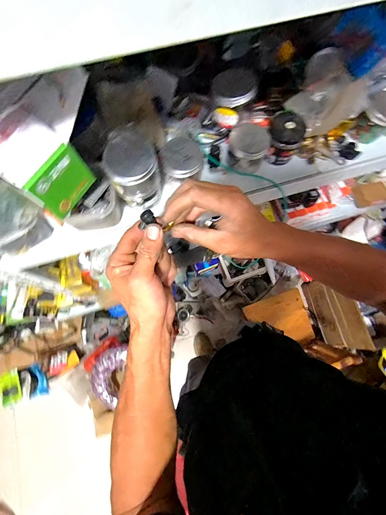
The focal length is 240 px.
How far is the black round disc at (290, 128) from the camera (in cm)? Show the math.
Edge pixels: (287, 110), (287, 150)
Physical size ≈ 8.1 cm
Size in the image = 150 - 110 = 40 px
Distance from the camera = focal length * physical size / size in the image = 240 * 8.1 / 40 = 48.6 cm
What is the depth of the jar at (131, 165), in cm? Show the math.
Edge pixels: (132, 132), (132, 206)
Physical size ≈ 13.7 cm
Size in the image = 206 - 132 = 74 px
Distance from the camera = focal length * physical size / size in the image = 240 * 13.7 / 74 = 44.4 cm
